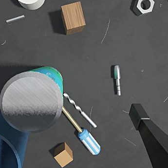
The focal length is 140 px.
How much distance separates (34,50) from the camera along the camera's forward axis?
23.1 centimetres

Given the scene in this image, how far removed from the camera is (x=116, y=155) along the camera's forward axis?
0.931 ft

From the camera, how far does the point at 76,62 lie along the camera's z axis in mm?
245

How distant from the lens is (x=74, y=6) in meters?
0.191

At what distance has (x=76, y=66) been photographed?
0.246 meters

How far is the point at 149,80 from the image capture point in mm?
270

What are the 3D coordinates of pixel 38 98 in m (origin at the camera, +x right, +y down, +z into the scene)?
(-0.037, 0.012, 0.112)

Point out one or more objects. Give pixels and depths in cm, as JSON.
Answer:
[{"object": "block", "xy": [72, 18], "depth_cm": 19.3}, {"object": "plug", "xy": [117, 77], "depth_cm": 24.8}, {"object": "screwdriver", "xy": [84, 136], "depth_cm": 24.8}, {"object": "cube", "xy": [63, 154], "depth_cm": 24.3}, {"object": "can", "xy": [32, 100], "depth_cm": 11.1}]

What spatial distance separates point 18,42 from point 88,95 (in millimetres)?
151

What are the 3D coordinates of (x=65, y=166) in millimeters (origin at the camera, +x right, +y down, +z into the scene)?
(-36, 153, 272)

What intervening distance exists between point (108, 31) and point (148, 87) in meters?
0.122

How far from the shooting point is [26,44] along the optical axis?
0.227 m

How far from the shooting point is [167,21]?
258mm
